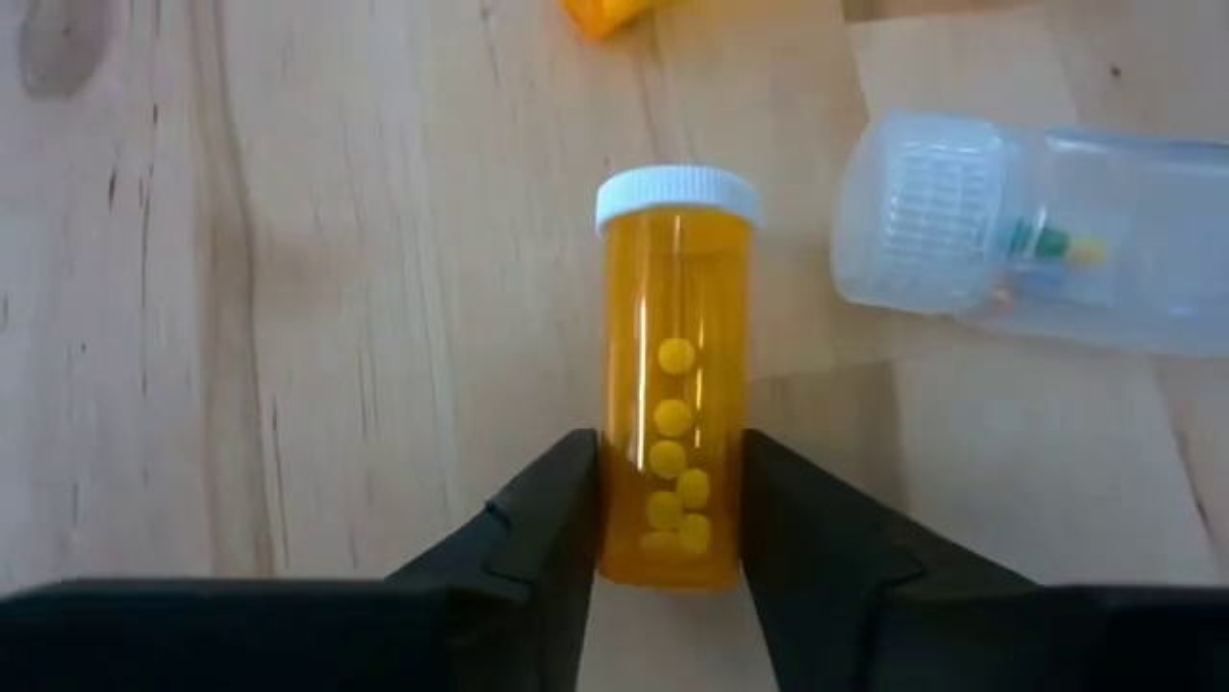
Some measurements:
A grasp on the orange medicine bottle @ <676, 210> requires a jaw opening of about 0.021 m.
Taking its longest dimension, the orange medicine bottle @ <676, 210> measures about 0.063 m.
